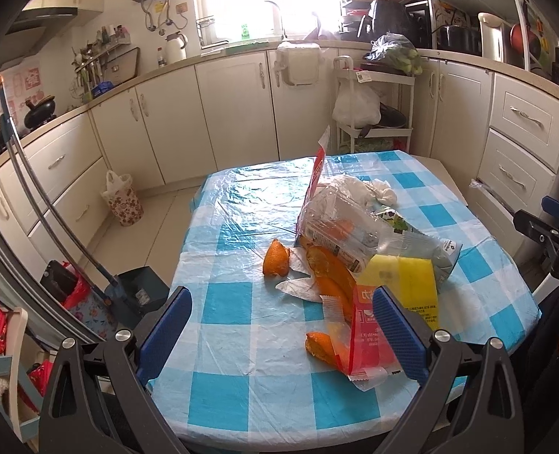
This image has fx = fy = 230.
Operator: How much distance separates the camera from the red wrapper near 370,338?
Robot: 15.3 cm
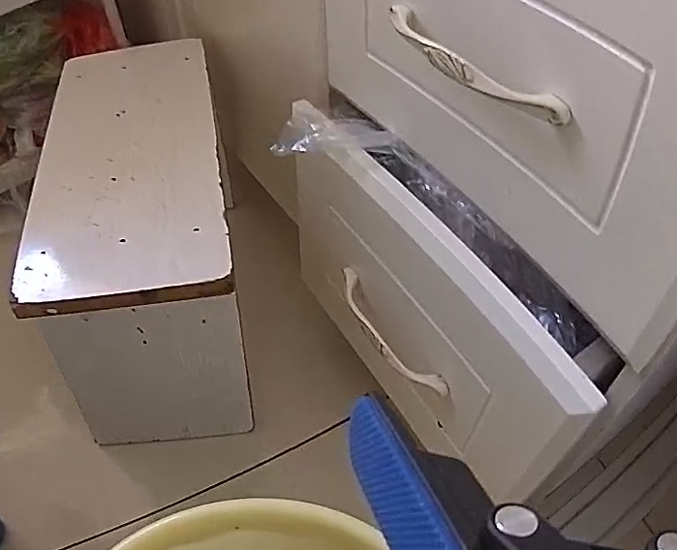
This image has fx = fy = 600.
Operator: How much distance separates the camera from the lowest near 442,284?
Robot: 38.4 cm
